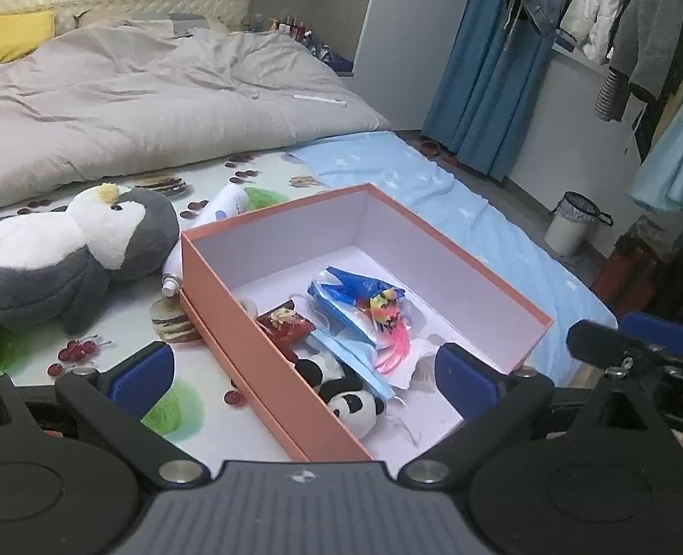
1. How distant is the stuffed penguin at <66, 255> from the bed at <362, 166>? Round it. Use a full sentence.
distance from the bed at <362, 166> to the stuffed penguin at <66, 255> is roughly 67 cm
2. Of the point at <500, 162> and the stuffed penguin at <66, 255>, which one is farther from the camera? Use a full sentence.
Of the stuffed penguin at <66, 255> and the point at <500, 162>, the more distant from the viewpoint is the point at <500, 162>.
3. Compare the depth of the open box at <245, 323> and the bed at <362, 166>; which is closer to the camera? Use a full sentence.
Between the open box at <245, 323> and the bed at <362, 166>, the lens is nearest to the open box.
4. Which object lies further away from the lens, the panda toy at <351, 404> or the point at <239, 527>? Use a full sentence.
Of the pair the panda toy at <351, 404> and the point at <239, 527>, the one farther out is the panda toy at <351, 404>.
